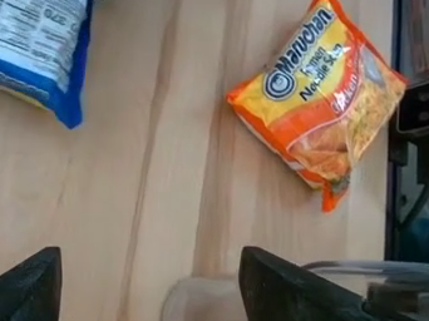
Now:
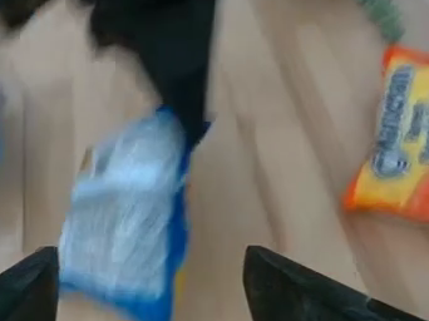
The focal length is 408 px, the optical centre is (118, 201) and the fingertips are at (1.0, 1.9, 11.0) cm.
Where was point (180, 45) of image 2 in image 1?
out of view
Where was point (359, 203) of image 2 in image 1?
[237, 106]
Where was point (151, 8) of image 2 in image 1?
out of view
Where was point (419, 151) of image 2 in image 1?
[305, 85]
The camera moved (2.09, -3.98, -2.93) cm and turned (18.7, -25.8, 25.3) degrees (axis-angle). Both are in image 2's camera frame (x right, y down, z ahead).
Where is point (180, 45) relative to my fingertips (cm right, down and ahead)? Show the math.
Same point in image 1: out of view, so can't triangulate
Depth ~ 18.2 cm
Right of the camera = (x - centre x) * depth / focal length = (180 - 118) * 18.2 / 408 = 2.8 cm
Down from the camera = (y - centre y) * depth / focal length = (45 - 201) * 18.2 / 408 = -7.0 cm
Offset = (right, down, depth) - fingertips = (2.8, -7.0, 18.2) - (1.0, 1.9, 11.0) = (1.8, -8.9, 7.2) cm
Between the fingers? no
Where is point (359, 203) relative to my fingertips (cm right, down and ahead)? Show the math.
Same point in image 1: (237, 106)
Lens distortion: small
Without the rotation = (237, 106) rotated by (-18.7, 25.8, -25.3) degrees = (428, 136)
Shift in x = 428 - 359 = 69 px
Pixels from centre = 428 - 118 = 310 px
Depth = (focal length * move right - pixels from centre * move ahead) / shift = (408 * 2.09 - 310 * (-2.93)) / 69 = (852.72 - (-908.3)) / 69 = 1761.02 / 69 = 25.5 cm
Right of the camera ~ 15.2 cm
Down from the camera ~ 0.2 cm
Offset = (right, down, depth) - fingertips = (15.2, 0.2, 25.5) - (1.0, 1.9, 11.0) = (14.2, -1.7, 14.5) cm
Between the fingers? no
